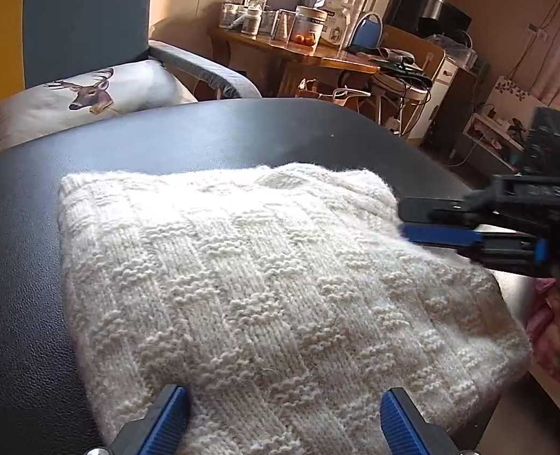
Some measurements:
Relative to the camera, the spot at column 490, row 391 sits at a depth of 14 centimeters.
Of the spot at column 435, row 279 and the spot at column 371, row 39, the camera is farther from the spot at column 371, row 39.
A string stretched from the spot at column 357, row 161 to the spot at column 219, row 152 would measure 20 centimeters.
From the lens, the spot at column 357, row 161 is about 46 centimeters away.
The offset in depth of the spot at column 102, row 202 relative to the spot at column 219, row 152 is -24 centimeters.
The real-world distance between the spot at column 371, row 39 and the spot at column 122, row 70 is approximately 148 centimeters.
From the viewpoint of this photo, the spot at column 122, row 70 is 71 centimeters away.
